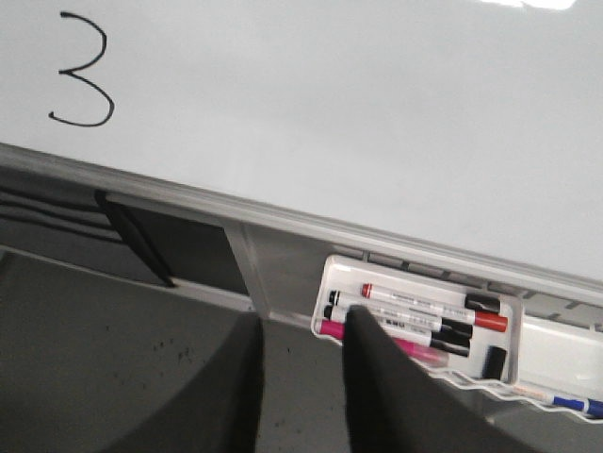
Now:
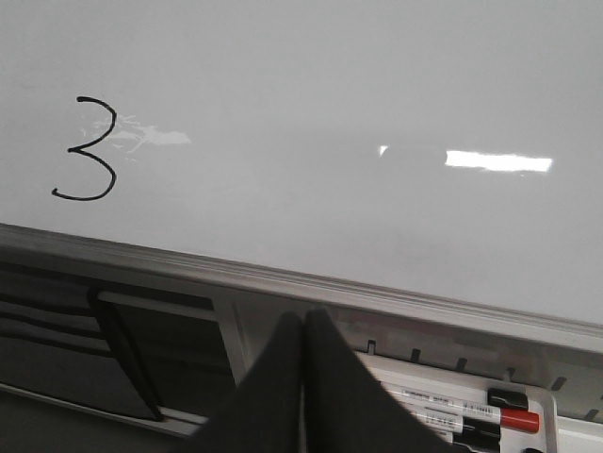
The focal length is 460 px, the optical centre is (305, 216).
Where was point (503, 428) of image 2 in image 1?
[475, 327]
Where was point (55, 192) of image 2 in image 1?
[52, 115]
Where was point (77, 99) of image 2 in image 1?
[61, 15]
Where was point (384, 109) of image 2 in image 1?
[402, 60]
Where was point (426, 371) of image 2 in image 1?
[413, 277]
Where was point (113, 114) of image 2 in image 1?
[103, 36]
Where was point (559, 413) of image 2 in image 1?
[526, 313]
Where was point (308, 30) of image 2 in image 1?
out of view
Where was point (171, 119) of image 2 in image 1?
[168, 48]
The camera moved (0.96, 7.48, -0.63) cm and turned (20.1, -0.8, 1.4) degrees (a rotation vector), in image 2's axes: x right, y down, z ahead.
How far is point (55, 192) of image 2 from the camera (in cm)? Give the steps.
In image 1: (52, 115)
Lens distortion: small
Corrected for the turn = (52, 115) rotated by (-20.1, 0.8, -1.4) degrees = (63, 284)
Disparity in y = 284 - 192 = 92 px
Pixels from centre = 284 - 216 = 68 px
Depth = (focal length * move down - pixels from centre * move ahead) / disparity = (460 * 7.48 - 68 * (-0.63)) / 92 = (3440.8 - (-42.84)) / 92 = 3483.64 / 92 = 37.9 cm
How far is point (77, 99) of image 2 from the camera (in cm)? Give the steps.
In image 1: (61, 15)
Lens distortion: small
Corrected for the turn = (61, 15) rotated by (-20.1, 0.8, -1.4) degrees = (86, 194)
Disparity in y = 194 - 99 = 95 px
Pixels from centre = 194 - 216 = -22 px
Depth = (focal length * move down - pixels from centre * move ahead) / disparity = (460 * 7.48 - (-22) * (-0.63)) / 95 = (3440.8 - 13.86) / 95 = 3426.94 / 95 = 36.1 cm
